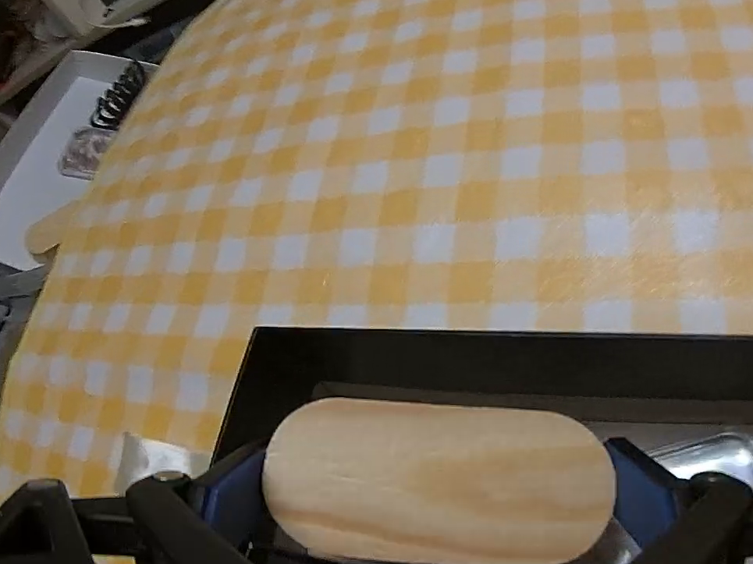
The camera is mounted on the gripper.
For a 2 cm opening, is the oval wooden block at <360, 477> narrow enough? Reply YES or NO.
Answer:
NO
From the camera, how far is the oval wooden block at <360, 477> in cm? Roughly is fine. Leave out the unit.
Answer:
12
